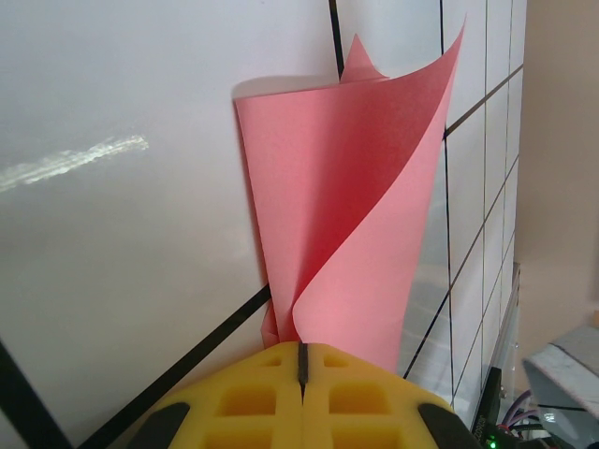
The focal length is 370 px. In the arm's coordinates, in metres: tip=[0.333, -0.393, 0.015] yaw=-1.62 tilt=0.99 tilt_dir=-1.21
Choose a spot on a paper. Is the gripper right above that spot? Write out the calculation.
Paper: pixel (342, 156)
Going straight down, the gripper lands at: (279, 353)
Error right in the image ≈ 0.016 m
Error up in the image ≈ 0.052 m
Image right, in the arm's axes = (cos(yaw), sin(yaw)) = (cos(-1.62), sin(-1.62)) = (-0.049, -0.999)
Image up, in the arm's axes = (-sin(yaw), cos(yaw)) = (0.999, -0.049)
Move = error right × image right + error up × image up = 0.016 × (-0.049, -0.999) + 0.052 × (0.999, -0.049) = (0.051, -0.019) m
Target = tip + move = (0.333, -0.393) + (0.051, -0.019) = (0.384, -0.412) m
Length of the move = √(0.051² + (-0.019)²) = 0.054 m
Lined up (within 0.02 m)? 0.054 ≥ 0.02, so no
